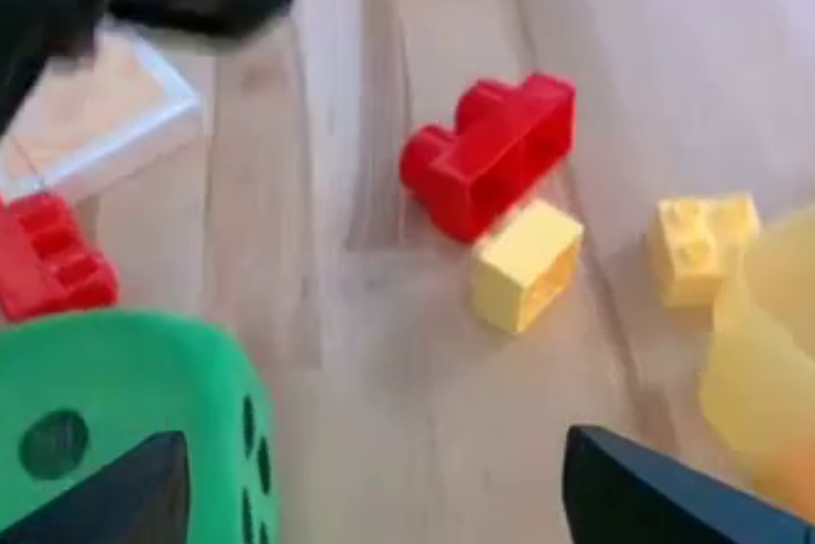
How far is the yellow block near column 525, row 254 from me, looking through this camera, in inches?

10.1 inches

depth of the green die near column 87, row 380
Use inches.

7.6 inches

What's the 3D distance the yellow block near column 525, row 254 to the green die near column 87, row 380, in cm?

14.2 centimetres

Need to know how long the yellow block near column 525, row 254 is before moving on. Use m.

0.044 metres

